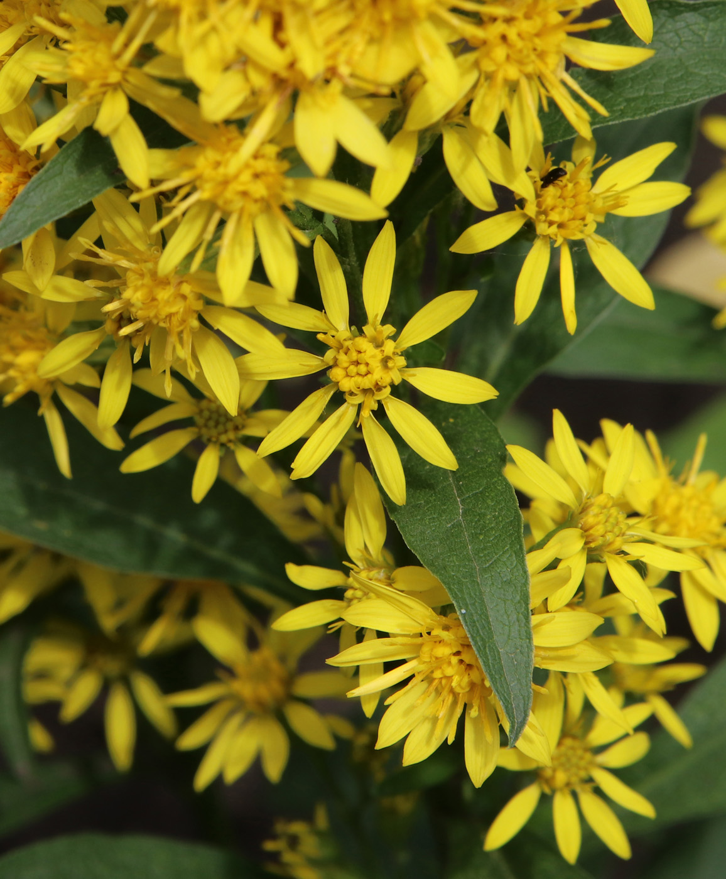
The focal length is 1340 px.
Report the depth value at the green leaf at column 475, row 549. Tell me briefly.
The green leaf at column 475, row 549 sits 8.1 centimetres from the camera.

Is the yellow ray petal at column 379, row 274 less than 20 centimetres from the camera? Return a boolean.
true

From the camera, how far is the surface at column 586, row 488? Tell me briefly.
The depth of the surface at column 586, row 488 is 9.1 centimetres.

